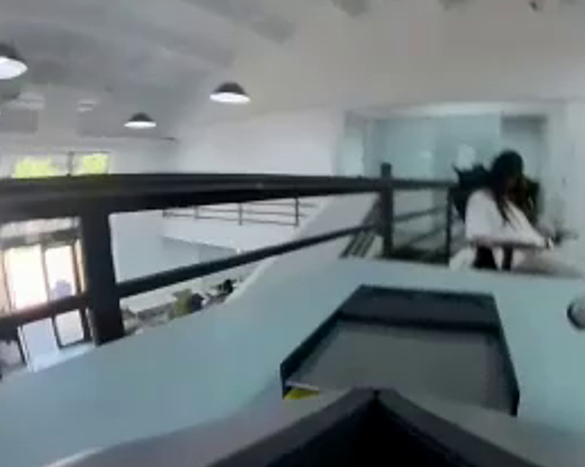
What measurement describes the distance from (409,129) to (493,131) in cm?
147.8

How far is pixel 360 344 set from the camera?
35.6 cm

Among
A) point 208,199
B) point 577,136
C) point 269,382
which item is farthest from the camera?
point 577,136

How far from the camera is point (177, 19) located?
450.5cm

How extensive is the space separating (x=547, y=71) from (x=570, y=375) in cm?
468.7

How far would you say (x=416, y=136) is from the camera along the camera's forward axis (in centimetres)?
559.8

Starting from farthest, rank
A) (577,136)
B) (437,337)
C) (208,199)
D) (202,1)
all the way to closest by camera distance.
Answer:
(202,1), (577,136), (208,199), (437,337)

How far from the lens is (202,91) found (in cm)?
675.5

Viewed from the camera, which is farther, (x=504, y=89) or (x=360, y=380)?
(x=504, y=89)

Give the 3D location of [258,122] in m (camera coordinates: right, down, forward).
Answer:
(-0.670, -2.044, 6.254)

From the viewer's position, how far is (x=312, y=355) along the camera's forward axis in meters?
0.344

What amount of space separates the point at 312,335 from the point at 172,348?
0.961ft

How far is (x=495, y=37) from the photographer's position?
3567 millimetres

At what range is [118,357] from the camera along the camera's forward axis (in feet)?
1.693

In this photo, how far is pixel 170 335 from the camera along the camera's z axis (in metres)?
0.597

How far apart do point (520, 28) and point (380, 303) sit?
15.970 ft

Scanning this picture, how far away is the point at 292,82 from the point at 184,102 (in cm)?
273.0

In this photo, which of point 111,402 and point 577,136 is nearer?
point 111,402

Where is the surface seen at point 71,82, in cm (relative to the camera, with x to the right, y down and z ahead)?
(-403.8, -259.9, 552.3)

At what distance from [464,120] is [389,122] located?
4.425 feet

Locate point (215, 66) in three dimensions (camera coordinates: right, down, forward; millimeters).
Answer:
(-1547, -3131, 6186)

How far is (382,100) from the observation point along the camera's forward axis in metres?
4.723

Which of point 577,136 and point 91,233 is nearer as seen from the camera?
point 91,233
